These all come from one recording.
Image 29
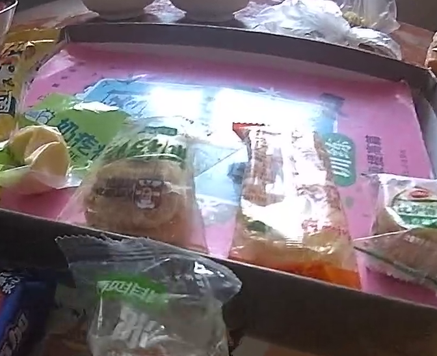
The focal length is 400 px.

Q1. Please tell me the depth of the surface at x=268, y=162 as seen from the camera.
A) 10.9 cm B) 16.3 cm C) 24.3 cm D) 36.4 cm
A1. B

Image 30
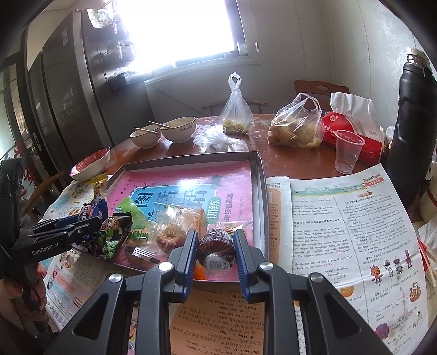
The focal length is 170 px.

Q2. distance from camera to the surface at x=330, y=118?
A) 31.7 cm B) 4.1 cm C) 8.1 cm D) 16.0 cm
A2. A

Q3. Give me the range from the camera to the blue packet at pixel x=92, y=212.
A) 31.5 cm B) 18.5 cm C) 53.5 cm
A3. B

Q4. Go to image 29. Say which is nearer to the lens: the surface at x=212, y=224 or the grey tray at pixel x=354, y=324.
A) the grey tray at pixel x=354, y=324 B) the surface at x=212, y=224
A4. A

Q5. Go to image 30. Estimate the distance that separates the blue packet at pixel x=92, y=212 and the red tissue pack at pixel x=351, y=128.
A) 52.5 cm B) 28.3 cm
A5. A

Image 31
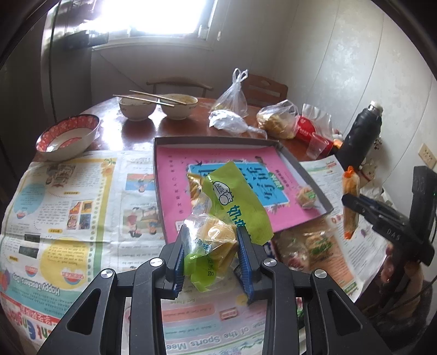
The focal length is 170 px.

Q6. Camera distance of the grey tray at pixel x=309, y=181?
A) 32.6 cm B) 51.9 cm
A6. A

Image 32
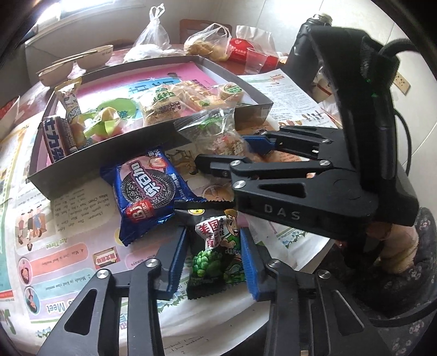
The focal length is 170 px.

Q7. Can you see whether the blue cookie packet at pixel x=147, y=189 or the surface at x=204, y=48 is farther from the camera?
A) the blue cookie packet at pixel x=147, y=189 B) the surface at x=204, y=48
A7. B

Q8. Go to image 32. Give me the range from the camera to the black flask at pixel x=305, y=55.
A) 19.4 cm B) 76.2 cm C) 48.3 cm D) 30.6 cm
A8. D

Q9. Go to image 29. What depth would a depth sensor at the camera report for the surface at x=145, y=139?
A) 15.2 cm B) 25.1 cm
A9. A

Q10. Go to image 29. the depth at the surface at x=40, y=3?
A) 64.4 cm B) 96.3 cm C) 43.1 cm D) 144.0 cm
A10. B

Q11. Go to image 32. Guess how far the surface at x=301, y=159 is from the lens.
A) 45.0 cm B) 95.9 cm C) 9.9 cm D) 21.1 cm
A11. D

